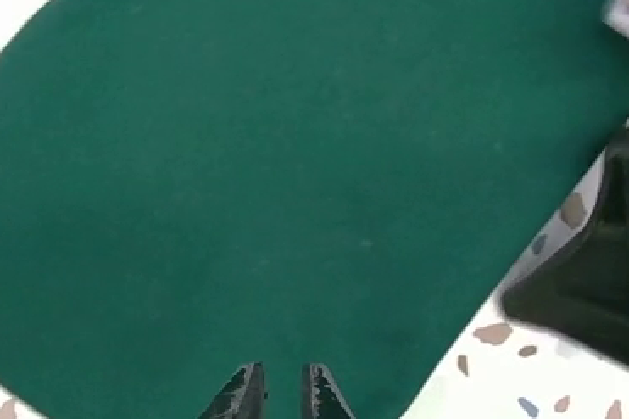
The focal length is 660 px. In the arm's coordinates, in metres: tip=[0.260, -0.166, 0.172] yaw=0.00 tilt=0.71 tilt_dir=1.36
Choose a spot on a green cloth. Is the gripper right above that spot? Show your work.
Green cloth: at (278, 136)
Where the gripper would land: (246, 288)
Offset right in the picture: about 0.012 m
Offset up in the picture: about 0.056 m
Picture right, in the arm's axes = (cos(yaw), sin(yaw)) = (cos(0.00), sin(0.00)) = (1.000, 0.000)
Picture up, in the arm's axes = (-sin(yaw), cos(yaw)) = (0.000, 1.000)
Move = offset right * picture right + offset up * picture up = 0.012 * (1.000, 0.000) + 0.056 * (0.000, 1.000) = (0.012, 0.056) m
Goal = tip + move = (0.260, -0.166) + (0.012, 0.056) = (0.272, -0.110) m
Distance to move = sqrt(0.012^2 + 0.056^2) = 0.057 m
Lined up (within 0.02 m)? 0.057 >= 0.02, so no
